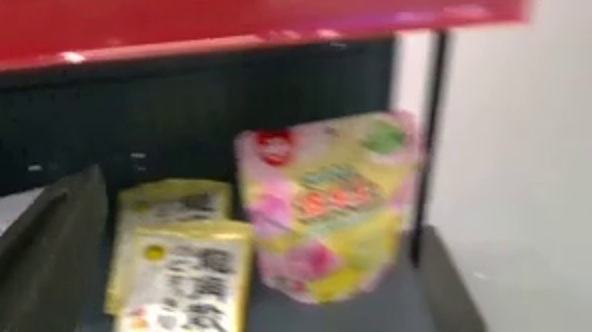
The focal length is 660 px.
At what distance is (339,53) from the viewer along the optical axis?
0.76 meters

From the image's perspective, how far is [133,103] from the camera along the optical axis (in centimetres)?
76.0

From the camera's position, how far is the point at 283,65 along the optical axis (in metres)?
0.76

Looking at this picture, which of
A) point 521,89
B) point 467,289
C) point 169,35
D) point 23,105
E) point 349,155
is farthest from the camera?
point 521,89

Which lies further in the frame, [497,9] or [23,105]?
[23,105]

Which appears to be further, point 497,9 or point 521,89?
point 521,89

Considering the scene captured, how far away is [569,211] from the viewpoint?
1.55m

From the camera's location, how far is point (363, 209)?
2.119 ft

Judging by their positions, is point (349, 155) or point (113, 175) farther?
point (113, 175)

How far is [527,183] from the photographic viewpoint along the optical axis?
1.62m

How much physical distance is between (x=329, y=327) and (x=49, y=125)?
15.40 inches

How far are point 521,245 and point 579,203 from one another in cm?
21.8

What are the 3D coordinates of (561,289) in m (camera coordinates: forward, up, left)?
(1.360, -0.259, -0.559)

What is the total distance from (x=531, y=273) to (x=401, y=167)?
89.8 centimetres

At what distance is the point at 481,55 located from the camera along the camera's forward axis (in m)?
1.97

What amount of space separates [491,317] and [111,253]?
84.6cm

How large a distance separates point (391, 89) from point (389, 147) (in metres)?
0.20

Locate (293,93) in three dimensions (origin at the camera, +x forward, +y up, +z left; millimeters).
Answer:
(786, 85, 2)

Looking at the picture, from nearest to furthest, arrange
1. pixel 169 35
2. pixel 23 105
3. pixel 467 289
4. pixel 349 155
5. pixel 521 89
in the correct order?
1. pixel 169 35
2. pixel 349 155
3. pixel 23 105
4. pixel 467 289
5. pixel 521 89

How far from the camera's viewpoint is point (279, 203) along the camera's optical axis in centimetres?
62.8

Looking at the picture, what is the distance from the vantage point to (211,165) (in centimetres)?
83.5

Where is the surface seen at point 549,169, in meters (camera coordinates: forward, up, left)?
(1.649, -0.009, -0.639)

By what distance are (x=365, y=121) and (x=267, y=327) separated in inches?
9.39
